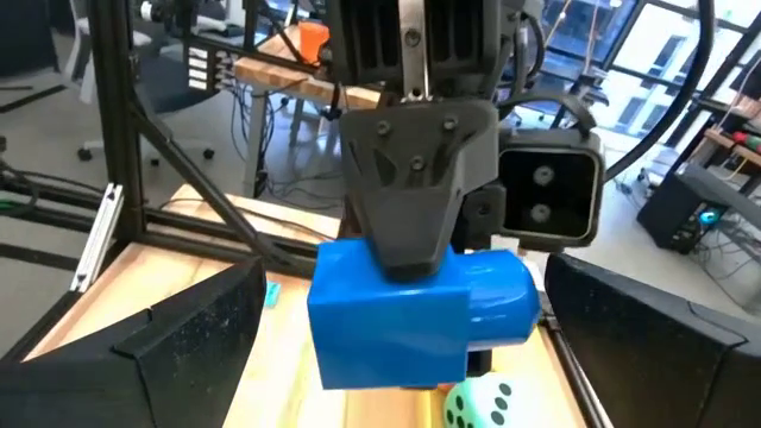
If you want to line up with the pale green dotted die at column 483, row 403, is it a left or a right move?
Right

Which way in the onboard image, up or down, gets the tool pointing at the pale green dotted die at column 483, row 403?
Down

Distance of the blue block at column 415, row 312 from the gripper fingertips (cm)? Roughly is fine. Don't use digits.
Two centimetres

